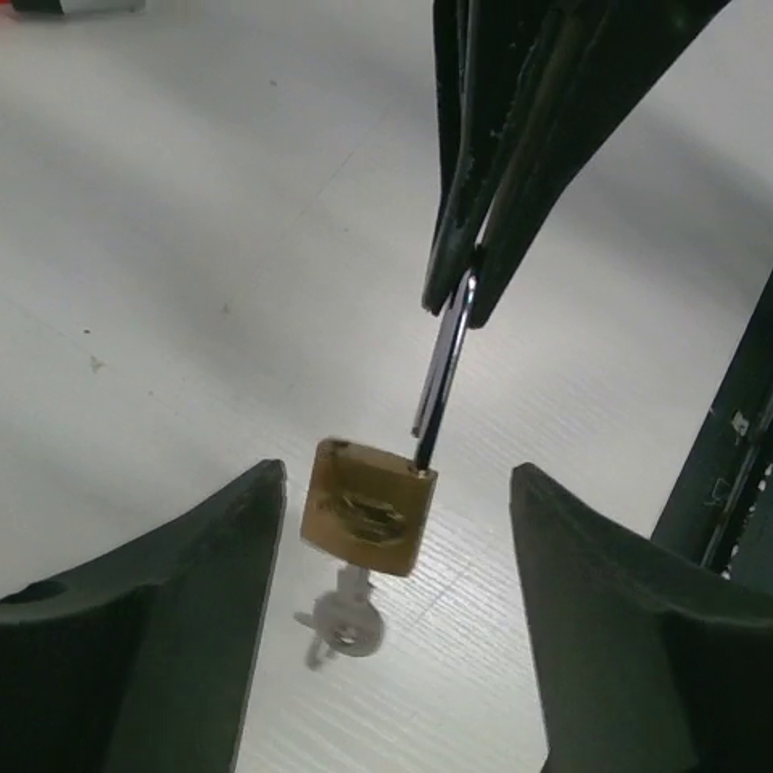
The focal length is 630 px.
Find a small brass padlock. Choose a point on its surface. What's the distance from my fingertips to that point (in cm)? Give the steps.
Where the fingertips would meet: pixel (393, 474), depth ≈ 14.9 cm
Small brass padlock: pixel (367, 500), depth ≈ 14.8 cm
Ahead = object depth - fingertip depth = 14.8 - 14.9 = -0.1 cm
Right of the fingertips ≈ -0.6 cm
Down from the fingertips ≈ 0.6 cm
Total distance = √(ahead² + right² + down²) = √((-0.1)² + (-0.6)² + 0.6²) = 0.9 cm
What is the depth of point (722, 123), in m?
0.397
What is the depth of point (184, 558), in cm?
9.0
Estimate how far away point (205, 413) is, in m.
0.280
